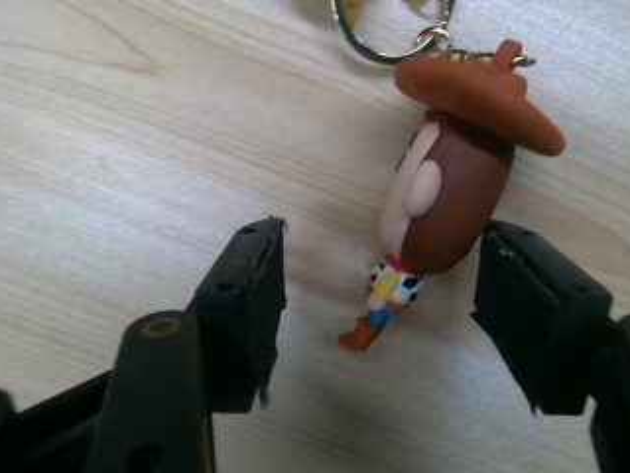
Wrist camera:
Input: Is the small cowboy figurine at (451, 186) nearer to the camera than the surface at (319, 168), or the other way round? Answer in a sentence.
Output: It looks like the small cowboy figurine at (451, 186) is nearer.
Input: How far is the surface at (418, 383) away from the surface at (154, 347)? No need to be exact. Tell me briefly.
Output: Around 81 mm, point to point.
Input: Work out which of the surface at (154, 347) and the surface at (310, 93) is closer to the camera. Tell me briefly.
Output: The surface at (154, 347), by the look of it.
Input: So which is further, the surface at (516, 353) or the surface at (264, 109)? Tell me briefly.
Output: the surface at (264, 109)
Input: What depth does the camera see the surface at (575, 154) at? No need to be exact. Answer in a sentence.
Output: Its depth is about 104 mm.
